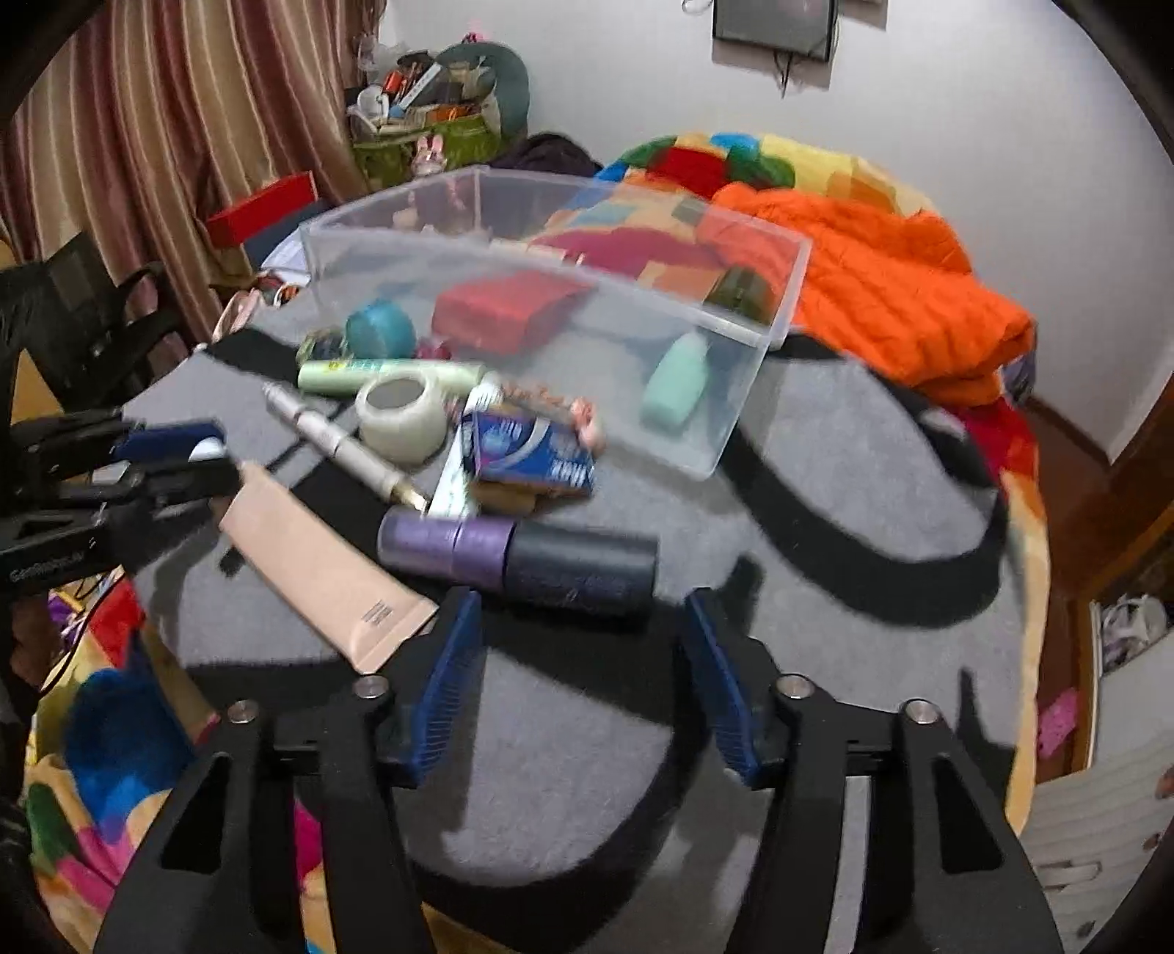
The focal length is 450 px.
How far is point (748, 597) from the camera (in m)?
0.150
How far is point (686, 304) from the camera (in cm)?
13.6
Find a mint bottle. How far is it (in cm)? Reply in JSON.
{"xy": [676, 382], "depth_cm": 16.0}
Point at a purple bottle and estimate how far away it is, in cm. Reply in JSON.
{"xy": [514, 562], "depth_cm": 13.0}
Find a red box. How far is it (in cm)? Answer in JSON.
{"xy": [507, 309], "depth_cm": 17.5}
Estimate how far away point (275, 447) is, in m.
0.187
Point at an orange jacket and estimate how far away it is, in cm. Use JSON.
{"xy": [881, 294], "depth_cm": 38.1}
